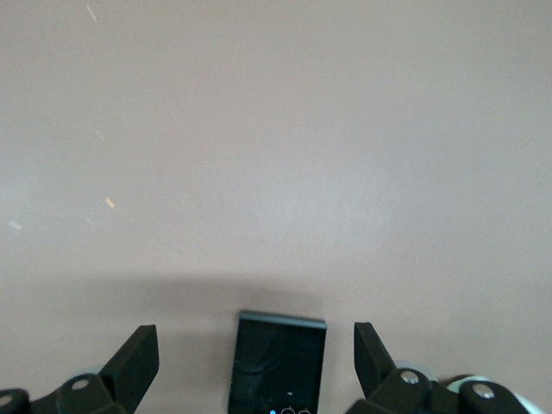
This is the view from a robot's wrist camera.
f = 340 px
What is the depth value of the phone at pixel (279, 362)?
Roughly 10.6 inches

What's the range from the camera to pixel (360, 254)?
Roughly 11.1 inches

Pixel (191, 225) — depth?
Roughly 11.2 inches

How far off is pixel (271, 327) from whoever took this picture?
Roughly 10.7 inches

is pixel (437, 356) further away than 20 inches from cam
No

